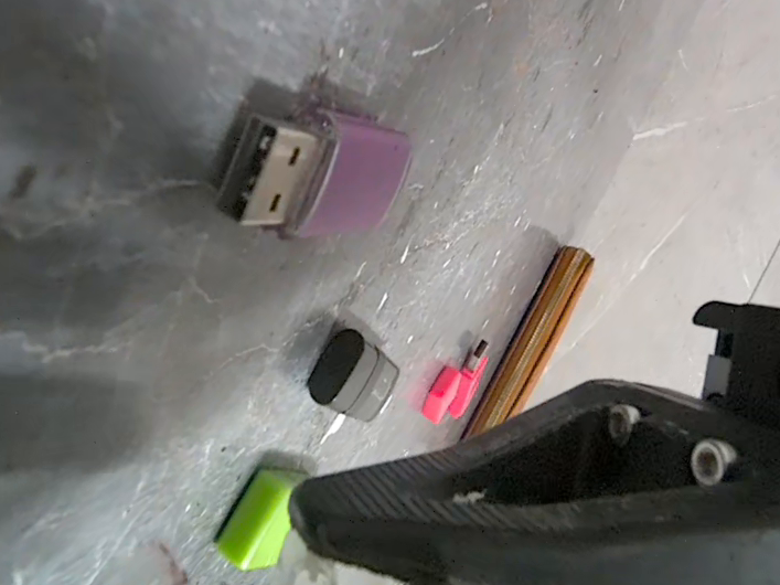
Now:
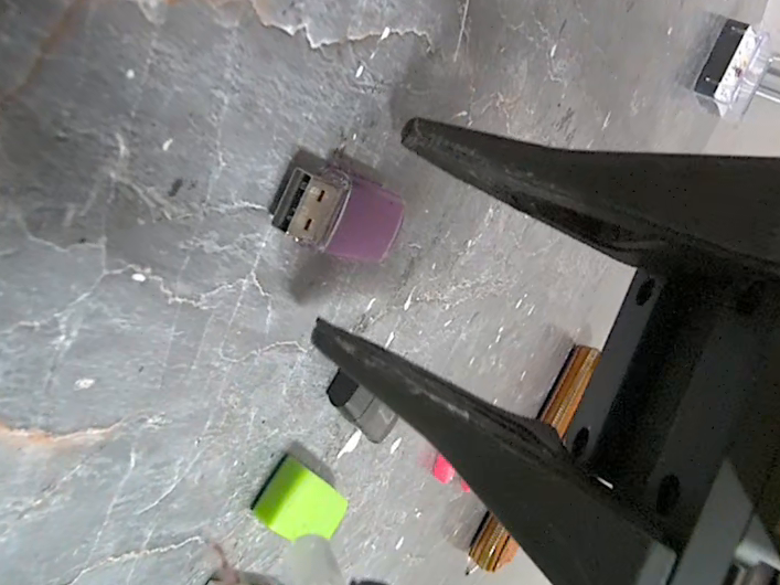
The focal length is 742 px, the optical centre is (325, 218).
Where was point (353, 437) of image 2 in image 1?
[337, 420]
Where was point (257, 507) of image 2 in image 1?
[221, 541]
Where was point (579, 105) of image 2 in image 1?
out of view
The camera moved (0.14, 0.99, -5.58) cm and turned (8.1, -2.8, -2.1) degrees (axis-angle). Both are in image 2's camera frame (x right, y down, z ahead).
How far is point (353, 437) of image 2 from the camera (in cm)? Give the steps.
Match in image 1: (337, 420)
Lens distortion: small, but non-square pixels can throw off triangulation
Estimated depth ~ 24.6 cm
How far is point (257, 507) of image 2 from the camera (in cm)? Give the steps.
Match in image 1: (221, 541)
Lens distortion: small, but non-square pixels can throw off triangulation
Estimated depth ~ 20.2 cm
